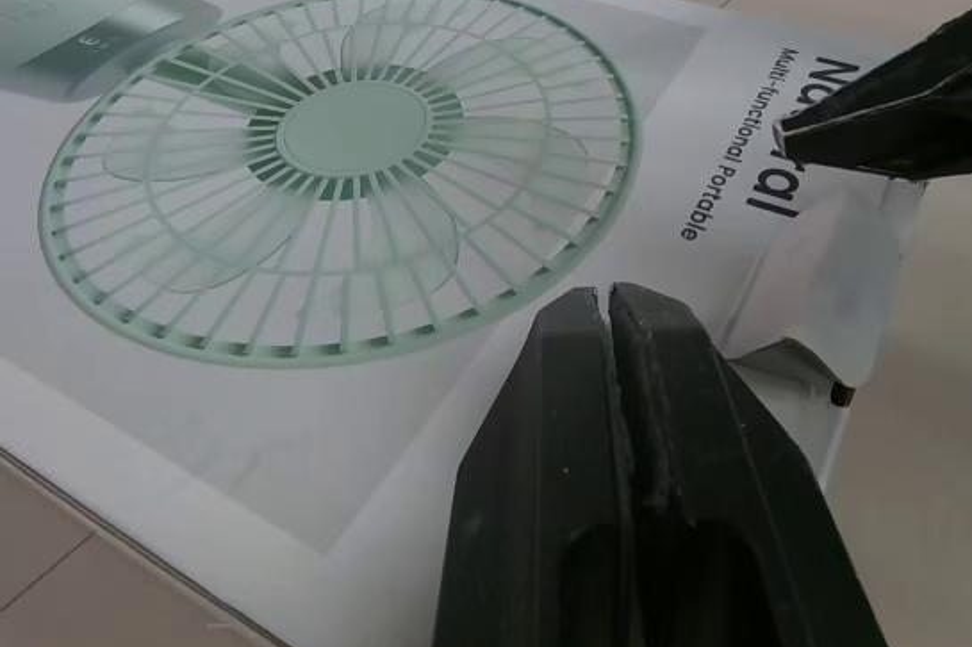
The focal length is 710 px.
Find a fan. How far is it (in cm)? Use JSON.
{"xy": [350, 177], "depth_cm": 12.6}
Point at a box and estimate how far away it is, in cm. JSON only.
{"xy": [311, 161], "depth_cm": 12.9}
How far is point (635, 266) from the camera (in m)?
0.112
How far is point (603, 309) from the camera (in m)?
0.106
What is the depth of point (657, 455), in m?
0.063
